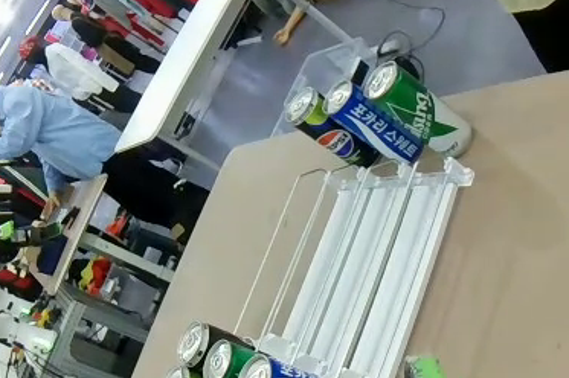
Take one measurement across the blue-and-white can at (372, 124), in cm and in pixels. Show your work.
True span ≈ 13.6 cm
Opposite edges: (330, 91), (416, 158)
Span in the image = sqrt((416 - 330)^2 + (158 - 91)^2) = 109 px
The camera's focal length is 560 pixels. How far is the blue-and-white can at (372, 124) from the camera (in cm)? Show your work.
Distance = focal length * true span / span in the image = 560 * 13.6 / 109 = 69.9 cm
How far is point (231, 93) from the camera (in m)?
4.131
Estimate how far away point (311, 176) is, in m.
0.889
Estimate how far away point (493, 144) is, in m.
0.593
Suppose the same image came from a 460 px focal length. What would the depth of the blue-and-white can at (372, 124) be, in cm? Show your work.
Distance = focal length * true span / span in the image = 460 * 13.6 / 109 = 57.4 cm
